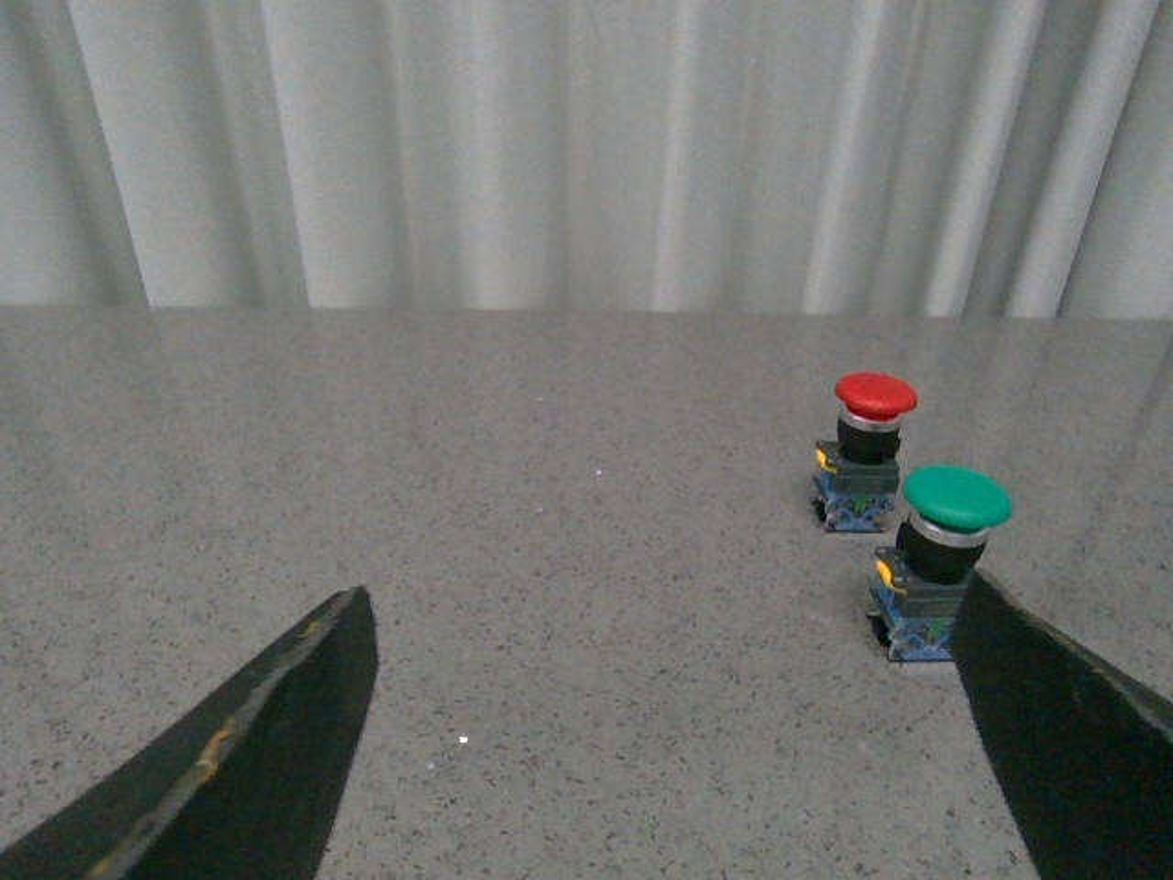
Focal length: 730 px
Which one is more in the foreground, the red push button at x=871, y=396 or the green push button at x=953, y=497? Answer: The green push button
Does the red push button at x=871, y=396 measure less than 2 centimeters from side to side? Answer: No
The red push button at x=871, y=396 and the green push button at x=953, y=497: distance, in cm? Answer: 8.6 centimeters
